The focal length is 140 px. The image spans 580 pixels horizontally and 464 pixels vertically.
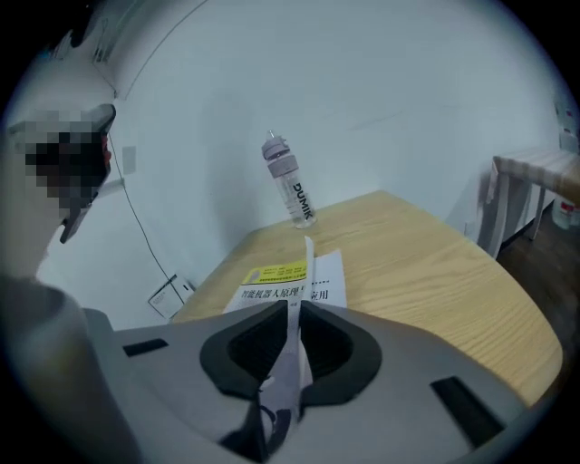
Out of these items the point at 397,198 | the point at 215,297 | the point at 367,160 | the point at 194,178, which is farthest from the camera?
the point at 194,178

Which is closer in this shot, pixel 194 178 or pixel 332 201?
pixel 332 201

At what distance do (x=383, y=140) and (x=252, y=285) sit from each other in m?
0.593

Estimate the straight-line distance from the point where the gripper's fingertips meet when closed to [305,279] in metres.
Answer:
0.093

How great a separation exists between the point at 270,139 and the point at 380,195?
38.4cm

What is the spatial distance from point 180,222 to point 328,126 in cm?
91.2

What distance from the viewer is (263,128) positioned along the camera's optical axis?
0.436 metres

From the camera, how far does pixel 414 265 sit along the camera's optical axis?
14.4 centimetres

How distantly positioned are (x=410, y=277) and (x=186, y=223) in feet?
3.162

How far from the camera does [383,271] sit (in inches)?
6.45

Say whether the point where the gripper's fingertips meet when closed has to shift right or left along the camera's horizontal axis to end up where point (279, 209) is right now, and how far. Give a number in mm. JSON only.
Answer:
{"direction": "left", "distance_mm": 46}

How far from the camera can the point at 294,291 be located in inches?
7.20

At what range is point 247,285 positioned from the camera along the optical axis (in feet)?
0.767

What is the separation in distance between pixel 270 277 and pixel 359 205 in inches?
13.53

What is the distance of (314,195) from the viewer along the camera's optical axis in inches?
20.39

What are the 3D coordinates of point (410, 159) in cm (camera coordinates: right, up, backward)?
(44.1, 26.6, -38.0)

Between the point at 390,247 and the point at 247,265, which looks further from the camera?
the point at 247,265

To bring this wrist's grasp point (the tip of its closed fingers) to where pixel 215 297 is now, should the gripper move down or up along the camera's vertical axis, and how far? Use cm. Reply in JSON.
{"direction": "down", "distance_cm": 9.6}

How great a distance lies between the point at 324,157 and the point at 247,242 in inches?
17.07

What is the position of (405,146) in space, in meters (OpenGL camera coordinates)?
(0.415, 0.312, -0.369)

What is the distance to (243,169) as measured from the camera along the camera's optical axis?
52.2 cm

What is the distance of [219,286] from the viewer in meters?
0.304

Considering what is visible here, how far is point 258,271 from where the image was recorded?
263 mm

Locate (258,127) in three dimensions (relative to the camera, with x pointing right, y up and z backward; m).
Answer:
(-0.126, 0.392, -0.437)

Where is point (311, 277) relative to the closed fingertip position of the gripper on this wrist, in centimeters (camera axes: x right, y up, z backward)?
(3.5, -1.4, -8.5)

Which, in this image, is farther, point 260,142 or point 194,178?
point 194,178

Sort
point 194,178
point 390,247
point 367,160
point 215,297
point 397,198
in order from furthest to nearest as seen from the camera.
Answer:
point 194,178 → point 367,160 → point 397,198 → point 215,297 → point 390,247
